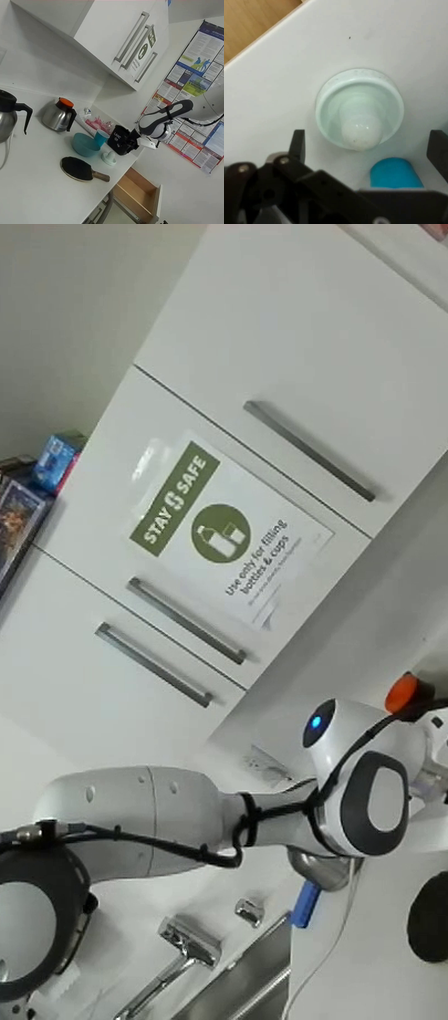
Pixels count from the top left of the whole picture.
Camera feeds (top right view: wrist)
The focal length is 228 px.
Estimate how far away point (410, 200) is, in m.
0.09
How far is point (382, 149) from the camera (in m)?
0.32
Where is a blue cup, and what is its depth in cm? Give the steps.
Pixel: (396, 174)
Endpoints: (369, 173), (416, 173)
Size in the image = 416 - 369 = 47 px
Real size ≈ 6.2 cm
Depth = focal length · real size / size in the image = 228 · 6.2 / 47 = 30.1 cm
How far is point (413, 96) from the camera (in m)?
0.27
